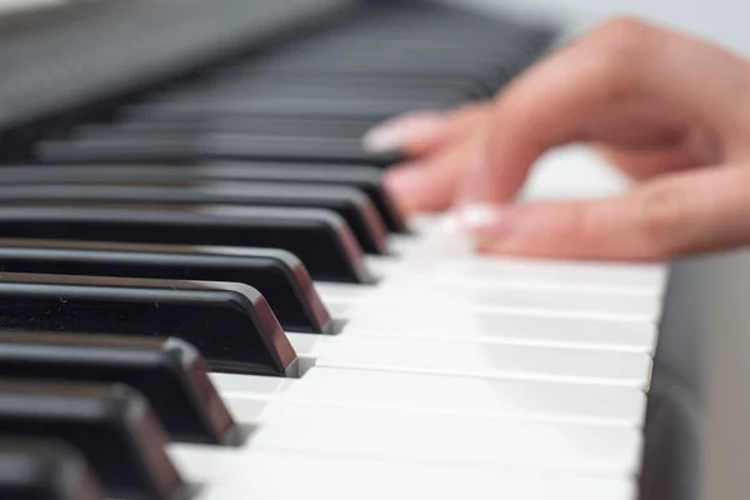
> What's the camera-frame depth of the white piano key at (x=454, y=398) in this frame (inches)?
11.0 inches from the camera.
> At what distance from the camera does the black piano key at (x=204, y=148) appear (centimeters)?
I'd estimate 40.1 centimeters.
